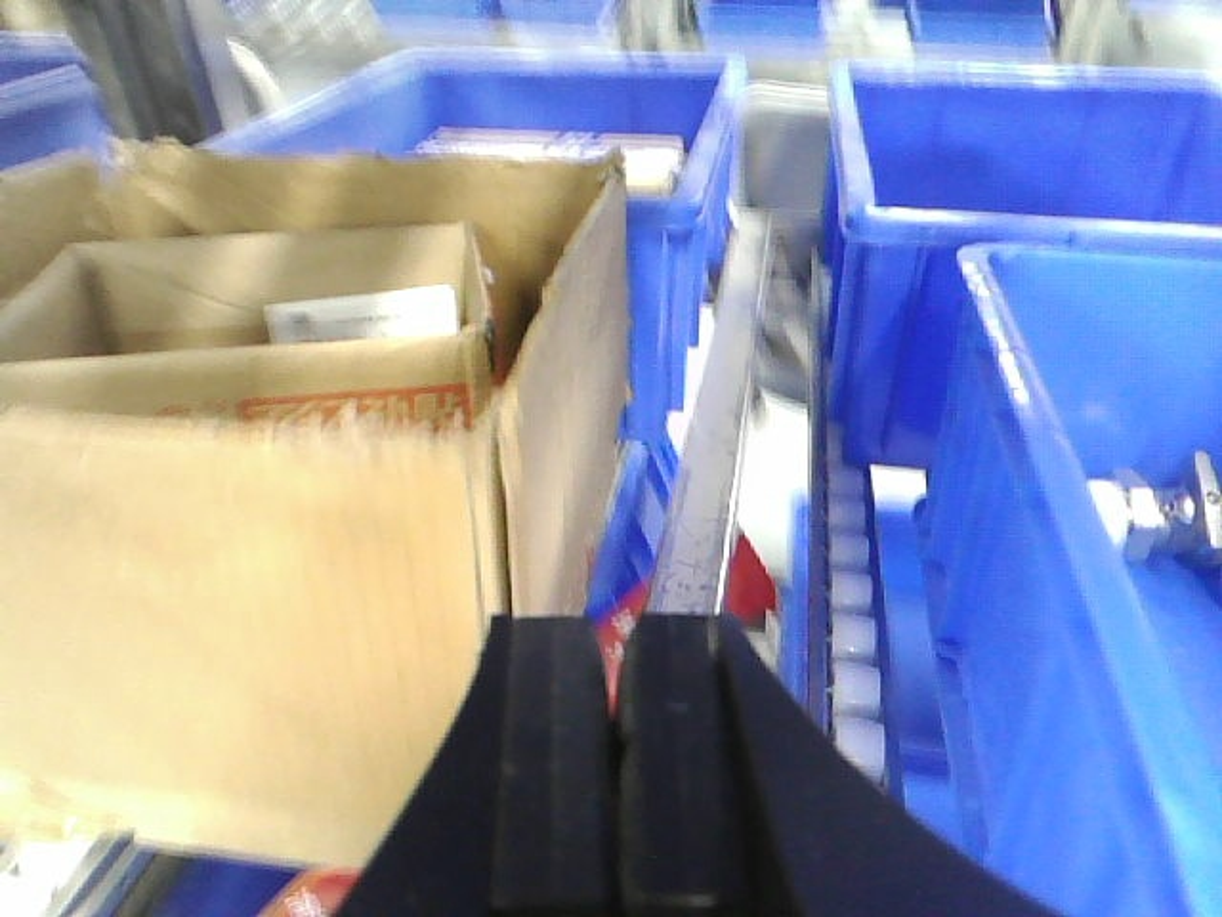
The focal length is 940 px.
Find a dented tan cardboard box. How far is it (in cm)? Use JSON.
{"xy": [243, 610], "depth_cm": 28.3}
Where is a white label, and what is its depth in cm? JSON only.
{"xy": [422, 310], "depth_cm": 45.2}
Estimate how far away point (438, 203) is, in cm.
49.5
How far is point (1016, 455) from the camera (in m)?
0.353
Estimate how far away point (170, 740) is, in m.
0.320
